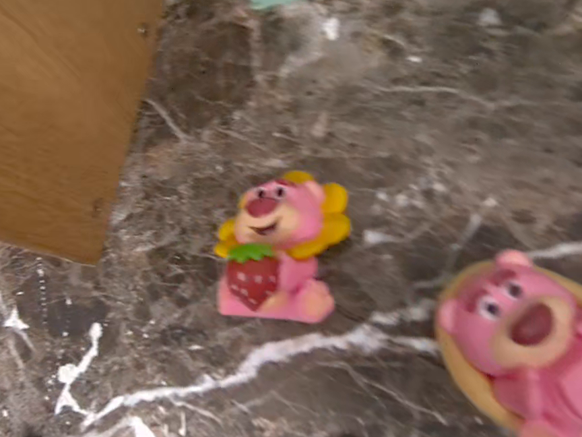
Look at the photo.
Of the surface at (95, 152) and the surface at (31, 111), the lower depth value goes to the surface at (31, 111).
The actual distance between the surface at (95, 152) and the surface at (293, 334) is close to 12 cm.
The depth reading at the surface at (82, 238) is 21 cm.
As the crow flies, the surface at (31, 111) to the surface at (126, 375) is 13 cm.
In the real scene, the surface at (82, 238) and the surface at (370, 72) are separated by 16 cm, point to point.
